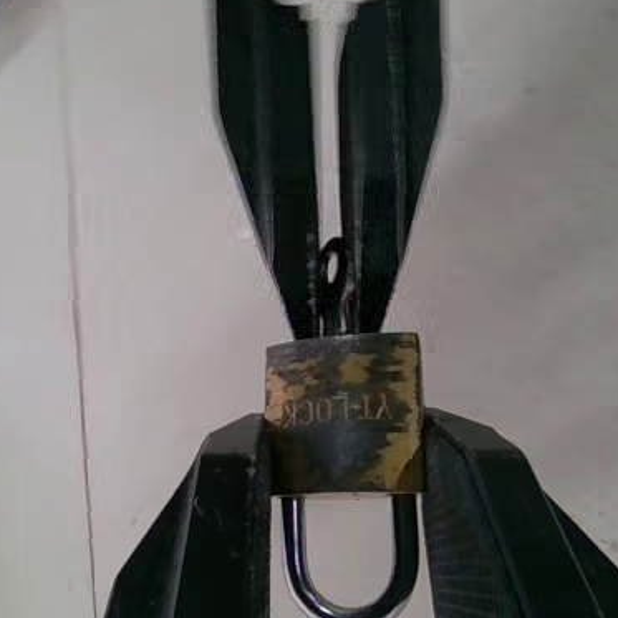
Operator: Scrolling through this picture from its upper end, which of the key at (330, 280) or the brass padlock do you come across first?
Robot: The key
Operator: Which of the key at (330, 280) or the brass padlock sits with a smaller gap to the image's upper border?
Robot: The key
